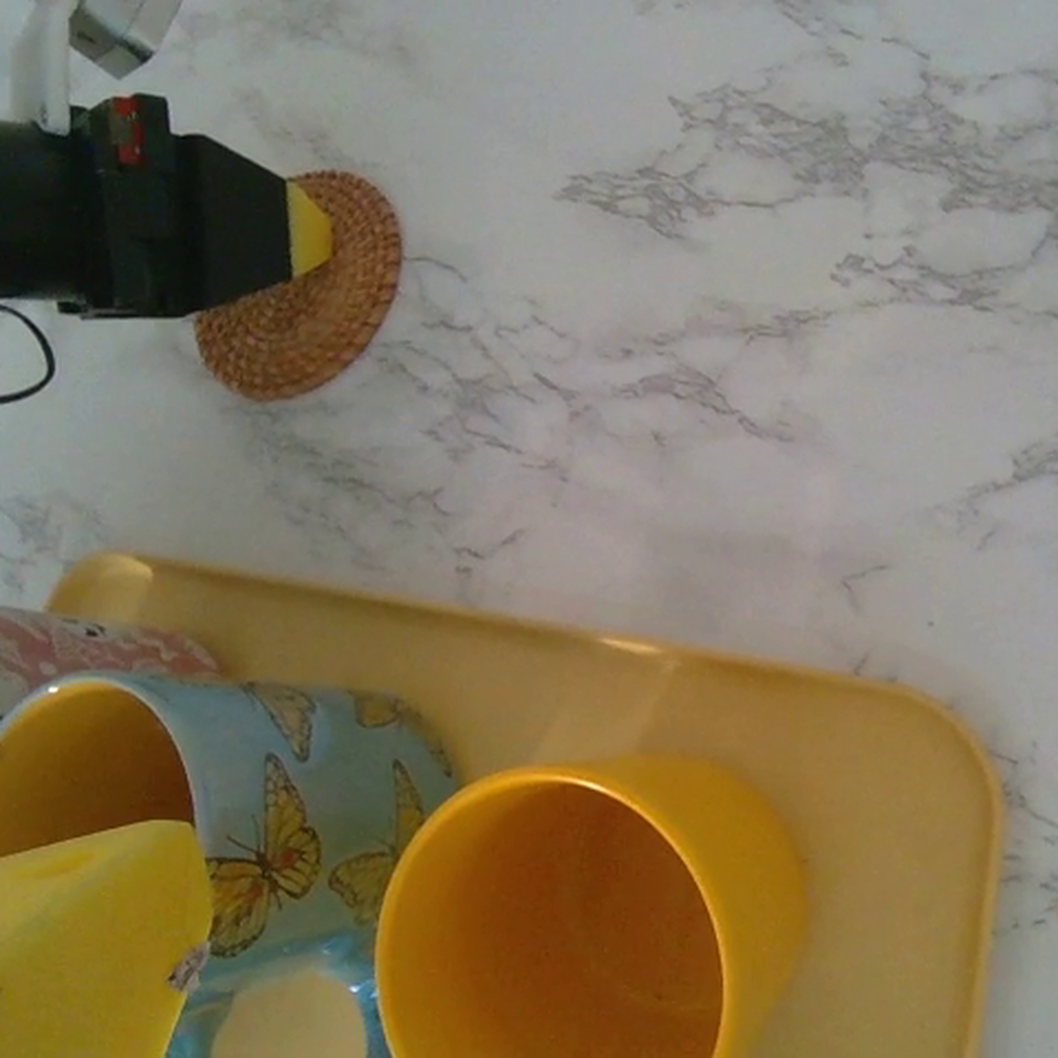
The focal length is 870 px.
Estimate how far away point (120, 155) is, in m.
0.272
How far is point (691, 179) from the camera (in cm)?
32.1
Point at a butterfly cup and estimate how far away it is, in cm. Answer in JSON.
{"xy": [305, 787], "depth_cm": 22.3}
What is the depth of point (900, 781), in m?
0.248
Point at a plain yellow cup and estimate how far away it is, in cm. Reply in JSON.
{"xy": [609, 909], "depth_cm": 26.3}
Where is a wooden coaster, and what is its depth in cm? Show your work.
Position in the image: (285, 340)
Opposite edges: (238, 391), (381, 195)
Span in the image = √((381 − 238)² + (391 − 195)²) = 243 px
Real span ≈ 10.4 cm
Distance = focal length × real span / span in the image = 870 × 10.4 / 243 = 37.2 cm
